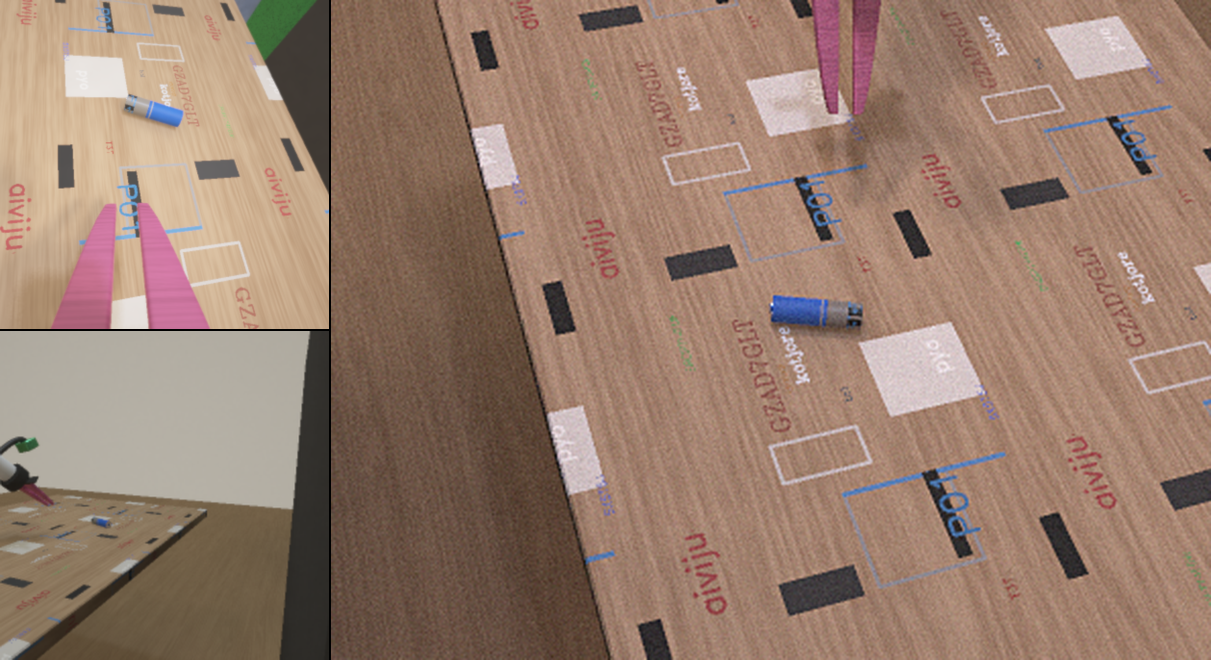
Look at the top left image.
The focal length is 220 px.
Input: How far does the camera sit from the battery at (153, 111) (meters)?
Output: 0.259 meters.
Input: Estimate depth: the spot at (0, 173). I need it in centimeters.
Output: Somewhere near 18.9 centimeters.
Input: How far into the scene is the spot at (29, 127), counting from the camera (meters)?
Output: 0.219 meters or so.
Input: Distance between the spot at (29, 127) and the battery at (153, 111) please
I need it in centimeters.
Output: About 14.2 centimeters apart.
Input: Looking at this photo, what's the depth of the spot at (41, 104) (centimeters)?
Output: Close to 23.6 centimeters.
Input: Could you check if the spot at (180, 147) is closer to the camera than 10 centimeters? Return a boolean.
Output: false
